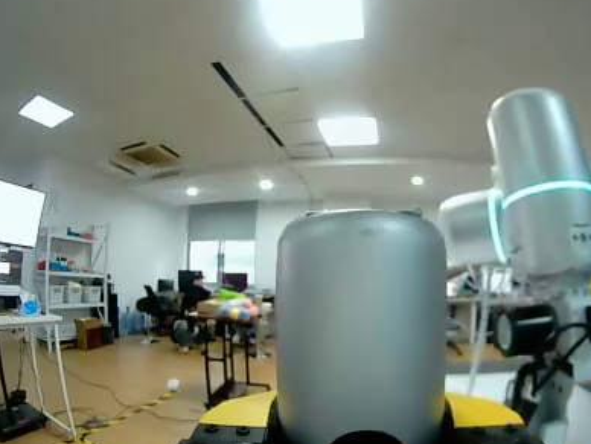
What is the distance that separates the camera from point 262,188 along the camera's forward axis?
516.7 centimetres

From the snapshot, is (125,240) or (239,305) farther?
(125,240)

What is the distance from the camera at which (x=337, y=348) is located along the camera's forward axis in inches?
2.78

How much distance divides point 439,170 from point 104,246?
200.62 inches

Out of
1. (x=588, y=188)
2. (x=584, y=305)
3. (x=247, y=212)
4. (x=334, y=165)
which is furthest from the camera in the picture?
(x=247, y=212)

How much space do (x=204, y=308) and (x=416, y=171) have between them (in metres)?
3.348

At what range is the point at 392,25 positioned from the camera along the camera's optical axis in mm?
1826

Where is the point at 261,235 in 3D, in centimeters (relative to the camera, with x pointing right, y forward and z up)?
(-58.9, 550.9, -22.6)

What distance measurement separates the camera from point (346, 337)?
0.232 ft

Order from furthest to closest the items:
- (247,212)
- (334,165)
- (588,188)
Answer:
(247,212), (334,165), (588,188)

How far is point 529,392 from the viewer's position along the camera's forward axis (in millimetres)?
175

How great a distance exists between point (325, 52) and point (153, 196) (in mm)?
4275

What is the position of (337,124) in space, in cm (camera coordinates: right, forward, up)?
(40.6, 327.7, 103.0)

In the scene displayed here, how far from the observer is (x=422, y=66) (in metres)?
2.209

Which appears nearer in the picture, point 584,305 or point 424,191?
point 584,305

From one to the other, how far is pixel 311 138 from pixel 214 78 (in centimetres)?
148.4

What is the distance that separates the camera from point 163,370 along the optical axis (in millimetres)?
2996

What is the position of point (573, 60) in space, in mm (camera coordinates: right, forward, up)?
(1985, 1548, 1357)

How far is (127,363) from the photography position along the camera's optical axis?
3.066m

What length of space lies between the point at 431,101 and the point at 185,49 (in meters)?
2.186

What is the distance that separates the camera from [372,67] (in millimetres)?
2327

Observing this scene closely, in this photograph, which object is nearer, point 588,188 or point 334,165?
point 588,188

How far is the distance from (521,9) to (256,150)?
10.775 ft
